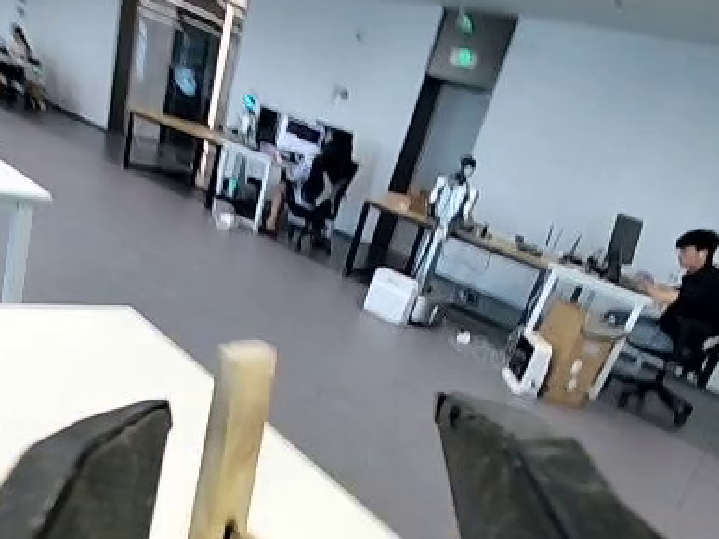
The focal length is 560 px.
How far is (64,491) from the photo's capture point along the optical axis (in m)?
0.060

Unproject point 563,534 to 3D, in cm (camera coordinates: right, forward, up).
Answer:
(2.2, 5.9, -2.8)

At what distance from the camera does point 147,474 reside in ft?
0.281

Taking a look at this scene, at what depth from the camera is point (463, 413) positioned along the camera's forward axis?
0.088 m

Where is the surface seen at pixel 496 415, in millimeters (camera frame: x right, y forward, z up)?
(20, 83, -22)

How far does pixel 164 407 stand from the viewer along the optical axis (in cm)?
9.5

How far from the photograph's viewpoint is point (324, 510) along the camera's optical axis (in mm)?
515

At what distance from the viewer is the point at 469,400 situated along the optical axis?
0.092m

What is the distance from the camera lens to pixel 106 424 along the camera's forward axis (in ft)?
0.256

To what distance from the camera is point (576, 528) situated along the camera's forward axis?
59 mm

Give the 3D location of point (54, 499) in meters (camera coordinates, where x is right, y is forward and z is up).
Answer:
(-0.035, 0.059, -0.026)

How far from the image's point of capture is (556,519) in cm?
6.0
